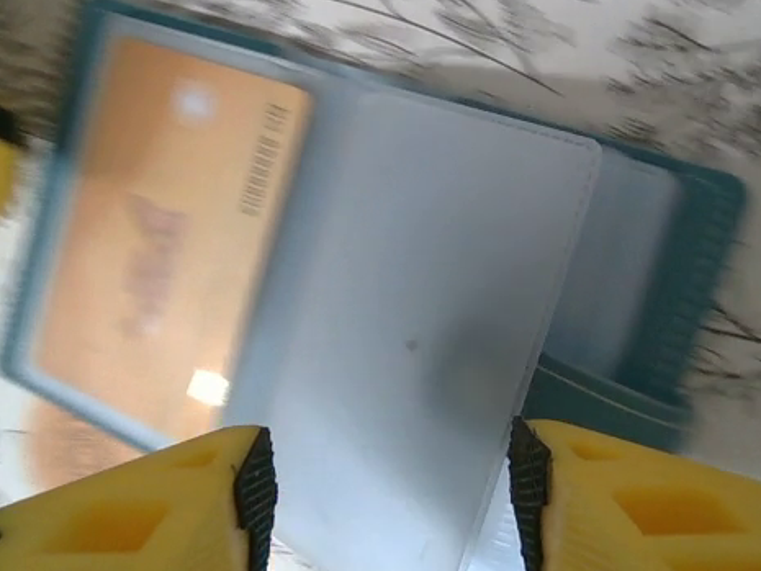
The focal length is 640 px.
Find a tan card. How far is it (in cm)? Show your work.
Pixel: (189, 156)
Edge pixels: (112, 405), (215, 64)
Size in the image = √((215 - 112)² + (405 - 64)²) = 356 px
True size ≈ 8.6 cm
Depth = focal length × true size / size in the image = 640 × 8.6 / 356 = 15.5 cm
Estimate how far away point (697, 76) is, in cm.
12.1
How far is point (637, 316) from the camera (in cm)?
12.3
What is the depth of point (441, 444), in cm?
12.9
